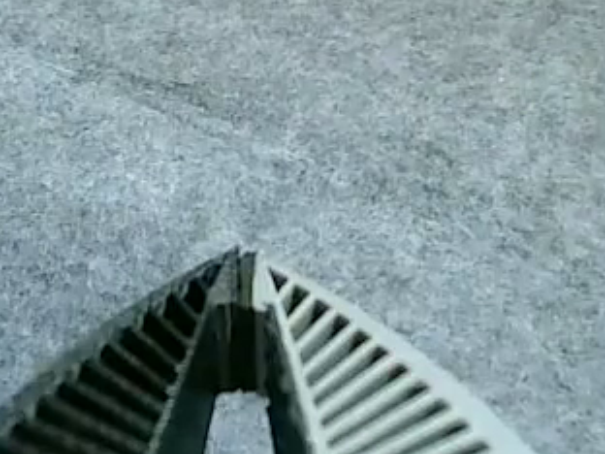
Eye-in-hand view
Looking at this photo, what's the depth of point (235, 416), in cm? 18.3 cm.
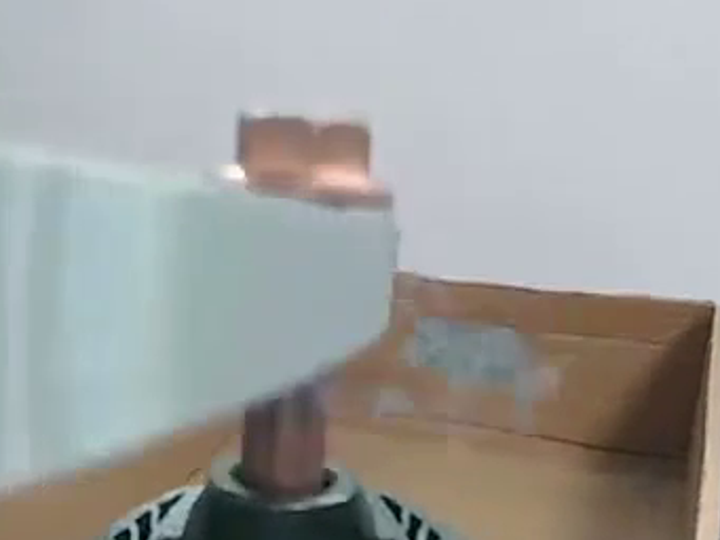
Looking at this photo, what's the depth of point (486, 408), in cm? 38.1 cm.
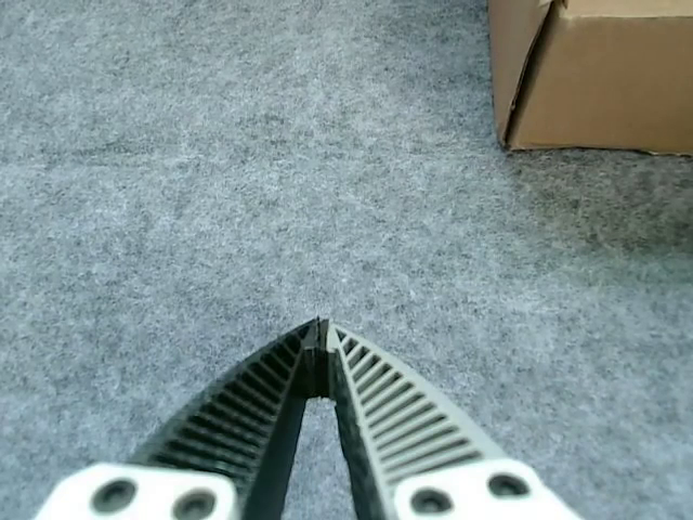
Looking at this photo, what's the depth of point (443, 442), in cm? 8.5 cm.
